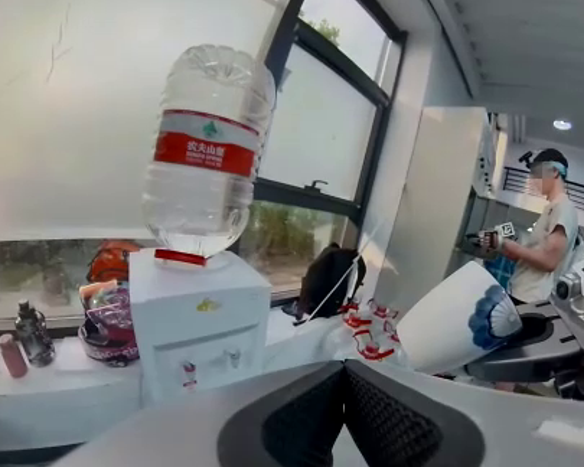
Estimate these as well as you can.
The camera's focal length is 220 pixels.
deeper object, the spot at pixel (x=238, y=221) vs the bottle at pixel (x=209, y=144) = The spot at pixel (x=238, y=221).
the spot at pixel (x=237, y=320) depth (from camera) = 489 mm.
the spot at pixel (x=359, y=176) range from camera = 1478 mm.
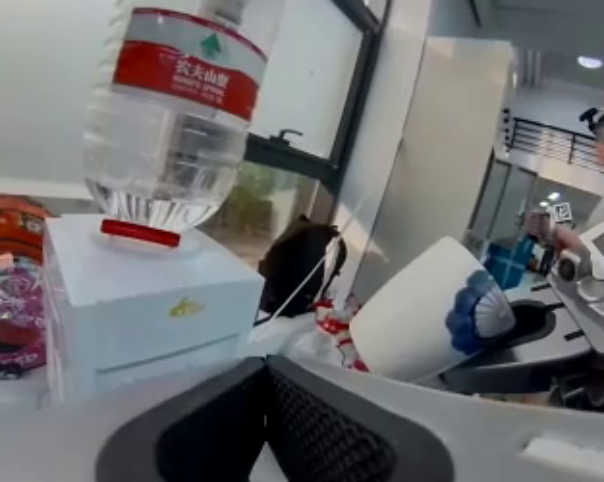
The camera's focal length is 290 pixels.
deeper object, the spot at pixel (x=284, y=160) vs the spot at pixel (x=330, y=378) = The spot at pixel (x=284, y=160).
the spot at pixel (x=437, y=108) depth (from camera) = 1251 mm.
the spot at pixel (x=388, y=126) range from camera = 1397 mm.
